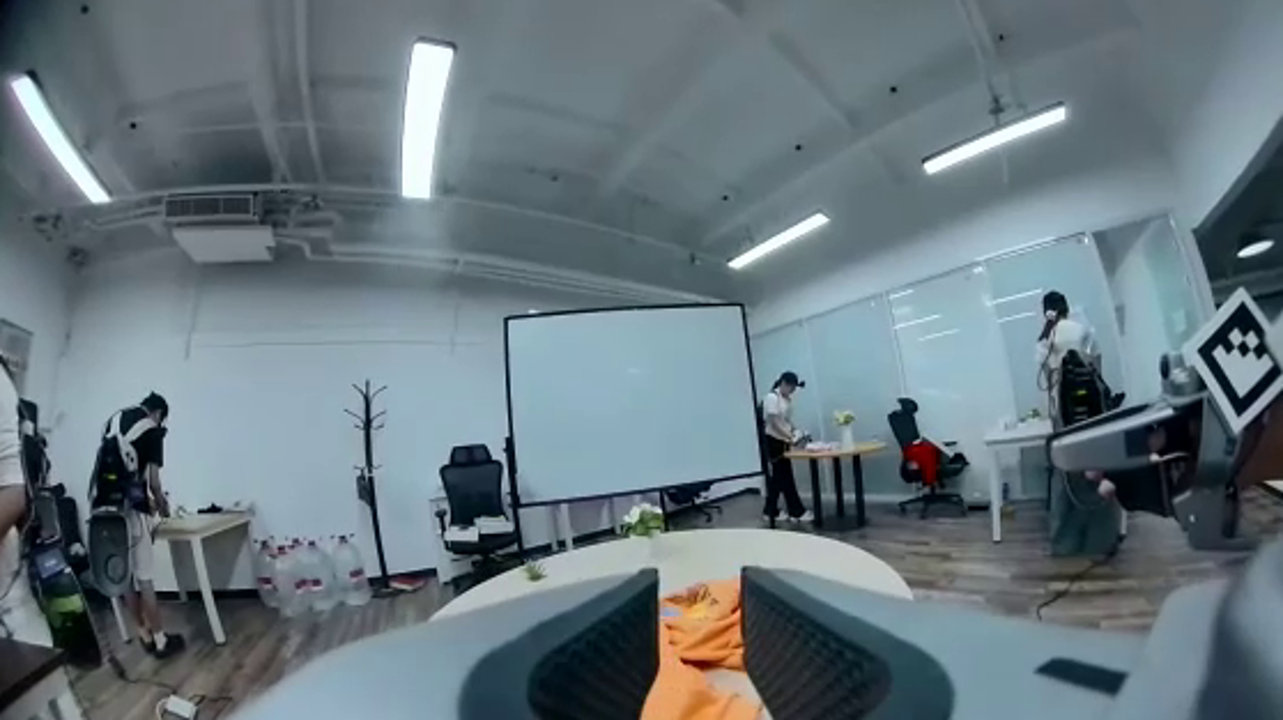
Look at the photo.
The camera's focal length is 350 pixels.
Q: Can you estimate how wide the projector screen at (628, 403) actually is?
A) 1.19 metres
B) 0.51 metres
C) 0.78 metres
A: A) 1.19 metres
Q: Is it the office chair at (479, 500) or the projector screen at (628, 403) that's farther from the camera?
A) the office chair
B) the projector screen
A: A) the office chair
